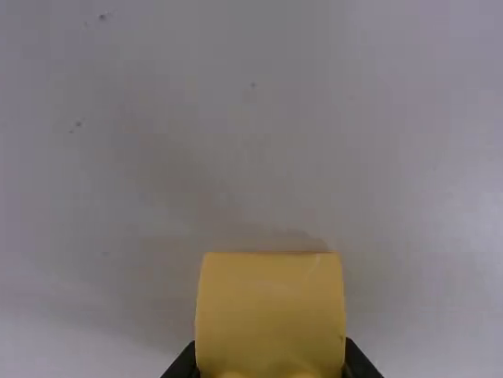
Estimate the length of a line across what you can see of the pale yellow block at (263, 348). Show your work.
Real size ≈ 3.2 cm
Edge pixels: (196, 348), (344, 348)
Apparent size = 344 - 196 = 148 px
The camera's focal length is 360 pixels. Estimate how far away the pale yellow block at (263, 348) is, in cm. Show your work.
Distance = focal length * real size / apparent size = 360 * 3.2 / 148 = 7.8 cm
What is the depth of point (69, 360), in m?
0.102
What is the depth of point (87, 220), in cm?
8.0
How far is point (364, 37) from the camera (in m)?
0.065
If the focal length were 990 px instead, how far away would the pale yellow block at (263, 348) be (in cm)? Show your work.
Distance = focal length * real size / apparent size = 990 * 3.2 / 148 = 21.4 cm
